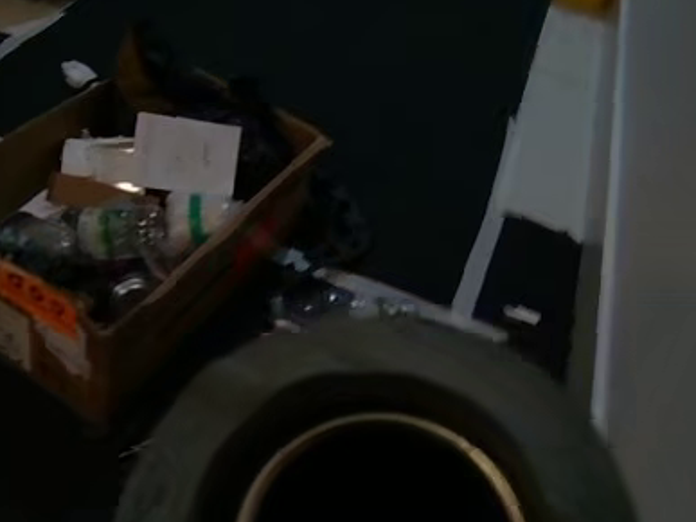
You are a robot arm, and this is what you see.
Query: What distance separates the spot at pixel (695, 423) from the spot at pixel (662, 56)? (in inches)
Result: ~27.8 inches
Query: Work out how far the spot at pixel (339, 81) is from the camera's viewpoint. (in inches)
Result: ~49.6 inches
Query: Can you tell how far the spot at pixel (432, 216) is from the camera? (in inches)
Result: ~41.8 inches
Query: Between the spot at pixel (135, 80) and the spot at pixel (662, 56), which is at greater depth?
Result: the spot at pixel (662, 56)
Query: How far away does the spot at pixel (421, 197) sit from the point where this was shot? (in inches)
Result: ~42.9 inches
